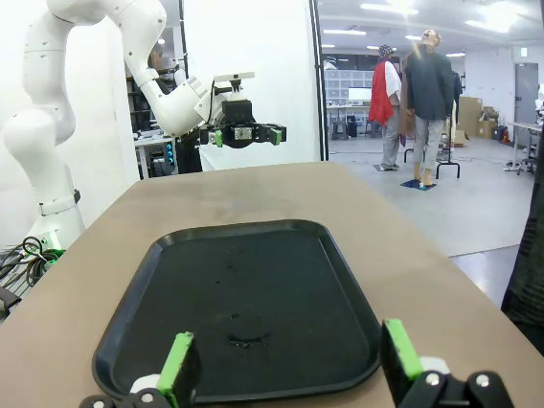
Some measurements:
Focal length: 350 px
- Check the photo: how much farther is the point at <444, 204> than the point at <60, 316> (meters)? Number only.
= 2.80
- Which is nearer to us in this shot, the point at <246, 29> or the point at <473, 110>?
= point at <246, 29>
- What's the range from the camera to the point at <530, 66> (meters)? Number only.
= 4.62
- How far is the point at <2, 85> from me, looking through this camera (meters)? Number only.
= 1.59
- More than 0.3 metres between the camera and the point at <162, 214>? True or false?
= True
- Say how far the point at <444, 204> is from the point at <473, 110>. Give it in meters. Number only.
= 4.08
